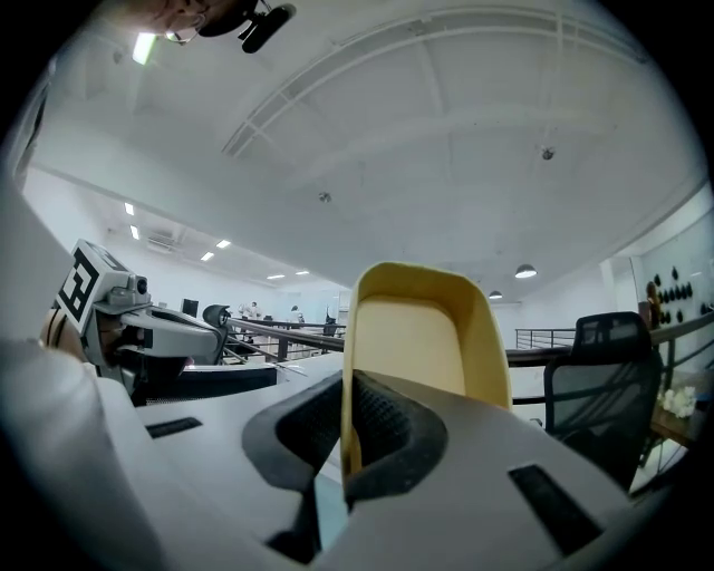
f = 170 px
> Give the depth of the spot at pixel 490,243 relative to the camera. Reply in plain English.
The depth of the spot at pixel 490,243 is 3706 mm.
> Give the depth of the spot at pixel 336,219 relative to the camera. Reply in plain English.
The depth of the spot at pixel 336,219 is 3492 mm.
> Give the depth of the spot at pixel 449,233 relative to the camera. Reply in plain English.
The depth of the spot at pixel 449,233 is 3690 mm.
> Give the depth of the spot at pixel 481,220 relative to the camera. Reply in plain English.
The depth of the spot at pixel 481,220 is 3090 mm.
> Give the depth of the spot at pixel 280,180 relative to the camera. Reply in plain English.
The depth of the spot at pixel 280,180 is 2463 mm.
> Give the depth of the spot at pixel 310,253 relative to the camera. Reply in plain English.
The depth of the spot at pixel 310,253 is 3268 mm.
